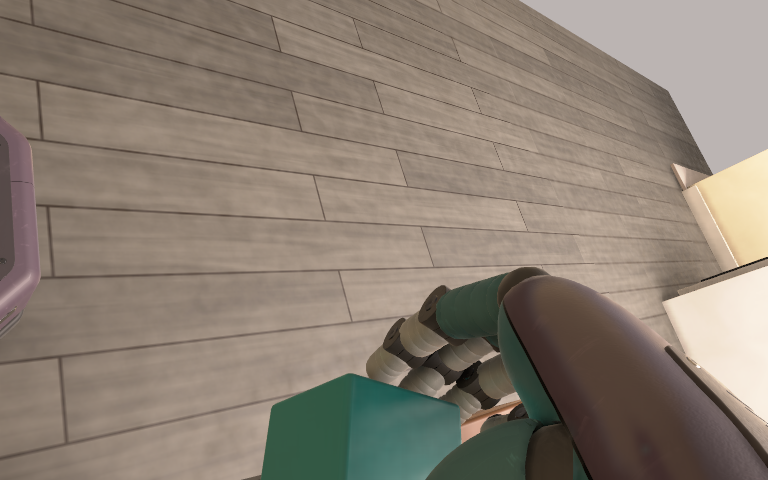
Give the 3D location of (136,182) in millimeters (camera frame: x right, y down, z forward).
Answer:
(-512, -119, 1084)

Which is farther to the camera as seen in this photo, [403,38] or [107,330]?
[403,38]

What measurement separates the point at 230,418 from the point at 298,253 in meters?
0.424

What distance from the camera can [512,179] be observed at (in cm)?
217.5

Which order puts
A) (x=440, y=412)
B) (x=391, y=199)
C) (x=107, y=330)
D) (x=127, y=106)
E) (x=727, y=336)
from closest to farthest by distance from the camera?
(x=440, y=412)
(x=107, y=330)
(x=127, y=106)
(x=391, y=199)
(x=727, y=336)

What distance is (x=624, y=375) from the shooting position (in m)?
0.091

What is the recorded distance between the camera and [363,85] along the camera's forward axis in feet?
5.787

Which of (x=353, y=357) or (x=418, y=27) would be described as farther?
(x=418, y=27)

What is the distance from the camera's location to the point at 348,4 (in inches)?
75.67

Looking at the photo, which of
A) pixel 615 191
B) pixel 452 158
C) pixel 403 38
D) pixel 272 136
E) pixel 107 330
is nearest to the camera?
pixel 107 330

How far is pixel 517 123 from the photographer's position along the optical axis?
2447mm

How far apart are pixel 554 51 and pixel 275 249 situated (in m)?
2.707

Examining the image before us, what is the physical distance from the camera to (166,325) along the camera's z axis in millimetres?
999

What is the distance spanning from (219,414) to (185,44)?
91.4 cm

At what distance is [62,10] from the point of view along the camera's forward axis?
114.2 centimetres

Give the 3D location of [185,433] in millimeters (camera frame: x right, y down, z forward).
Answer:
(-356, 347, 940)

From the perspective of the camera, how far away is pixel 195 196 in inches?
45.68

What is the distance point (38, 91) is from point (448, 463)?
1.207 meters

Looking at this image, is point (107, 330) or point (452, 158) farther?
point (452, 158)

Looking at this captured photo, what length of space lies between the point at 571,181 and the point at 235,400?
2055mm

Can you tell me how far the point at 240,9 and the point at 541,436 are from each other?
5.429ft

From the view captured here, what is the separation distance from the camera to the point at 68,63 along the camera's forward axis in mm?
1098

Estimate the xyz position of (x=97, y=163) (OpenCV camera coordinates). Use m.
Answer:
(-0.573, -0.153, 1.047)
